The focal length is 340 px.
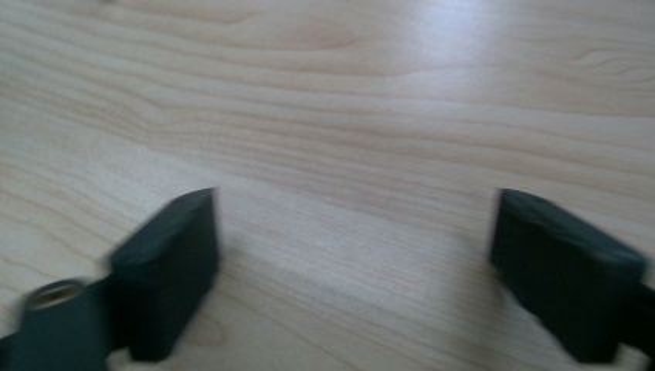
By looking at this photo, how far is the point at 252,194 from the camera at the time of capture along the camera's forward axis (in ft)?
0.370

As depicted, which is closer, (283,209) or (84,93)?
(283,209)

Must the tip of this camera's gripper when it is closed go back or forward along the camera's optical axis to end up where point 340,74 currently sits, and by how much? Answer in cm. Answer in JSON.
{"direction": "forward", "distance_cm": 2.7}

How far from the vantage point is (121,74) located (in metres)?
0.138

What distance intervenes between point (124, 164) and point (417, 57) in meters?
0.124

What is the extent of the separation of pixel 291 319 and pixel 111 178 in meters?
0.077

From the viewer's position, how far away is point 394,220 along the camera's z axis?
0.359ft

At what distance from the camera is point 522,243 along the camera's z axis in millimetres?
75

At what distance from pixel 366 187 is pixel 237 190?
4.4cm

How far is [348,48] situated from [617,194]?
0.380 feet

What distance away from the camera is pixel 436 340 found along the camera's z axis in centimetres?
9.2

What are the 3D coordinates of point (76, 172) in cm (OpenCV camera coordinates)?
(-8.6, -0.4, 11.5)

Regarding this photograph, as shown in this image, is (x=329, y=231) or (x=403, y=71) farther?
(x=403, y=71)

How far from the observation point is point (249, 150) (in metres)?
0.121

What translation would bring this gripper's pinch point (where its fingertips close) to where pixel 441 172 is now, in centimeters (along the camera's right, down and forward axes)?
(3.1, -1.1, 0.6)

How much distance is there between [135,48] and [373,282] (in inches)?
5.47

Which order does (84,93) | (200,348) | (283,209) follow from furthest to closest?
1. (84,93)
2. (283,209)
3. (200,348)

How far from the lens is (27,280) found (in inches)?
3.82

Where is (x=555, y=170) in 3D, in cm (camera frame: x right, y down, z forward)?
(8.2, -0.5, 12.0)

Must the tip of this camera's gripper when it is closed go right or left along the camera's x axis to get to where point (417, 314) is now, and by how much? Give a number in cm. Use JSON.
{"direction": "right", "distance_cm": 1.7}

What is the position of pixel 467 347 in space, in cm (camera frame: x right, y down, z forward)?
(3.9, 4.5, 9.2)

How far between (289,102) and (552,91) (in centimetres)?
10.8

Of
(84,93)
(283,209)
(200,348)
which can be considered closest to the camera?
(200,348)

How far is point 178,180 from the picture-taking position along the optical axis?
0.375ft

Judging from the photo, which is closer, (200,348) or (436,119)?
(200,348)

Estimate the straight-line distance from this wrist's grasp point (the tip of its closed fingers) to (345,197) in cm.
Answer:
0.4

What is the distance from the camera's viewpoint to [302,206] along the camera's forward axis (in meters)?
0.111
